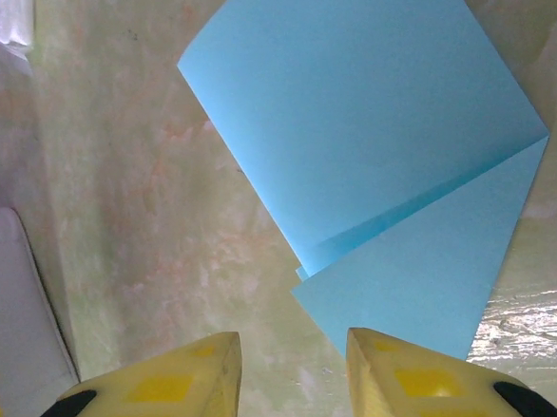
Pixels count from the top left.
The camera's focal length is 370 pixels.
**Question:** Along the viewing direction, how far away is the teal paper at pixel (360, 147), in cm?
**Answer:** about 14.0 cm

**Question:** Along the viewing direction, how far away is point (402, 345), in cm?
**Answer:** about 8.0 cm

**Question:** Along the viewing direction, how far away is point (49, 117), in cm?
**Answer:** about 32.2 cm

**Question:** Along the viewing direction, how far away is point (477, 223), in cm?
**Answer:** about 12.3 cm

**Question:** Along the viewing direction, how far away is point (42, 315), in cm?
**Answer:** about 40.8 cm

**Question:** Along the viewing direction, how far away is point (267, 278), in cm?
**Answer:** about 19.5 cm

